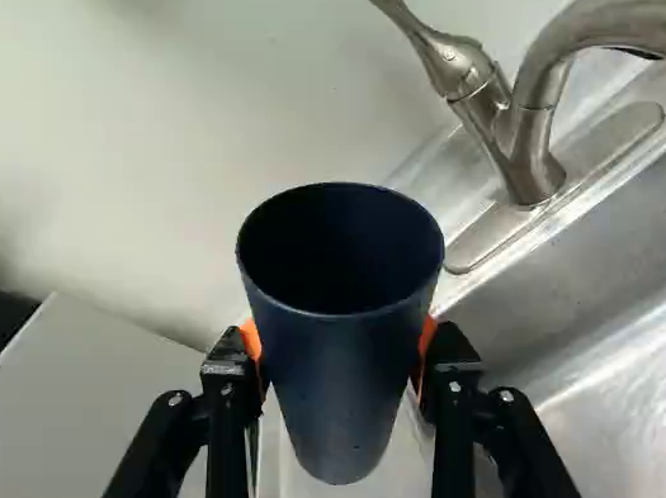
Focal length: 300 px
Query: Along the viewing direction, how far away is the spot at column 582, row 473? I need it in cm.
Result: 32.9 cm
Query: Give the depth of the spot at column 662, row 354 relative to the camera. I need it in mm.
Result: 332 mm
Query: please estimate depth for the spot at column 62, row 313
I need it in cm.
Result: 35.4 cm
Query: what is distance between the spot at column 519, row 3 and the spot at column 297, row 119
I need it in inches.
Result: 10.7 in
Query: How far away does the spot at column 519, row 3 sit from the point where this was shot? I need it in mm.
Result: 325 mm
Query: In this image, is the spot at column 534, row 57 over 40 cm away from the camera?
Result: no
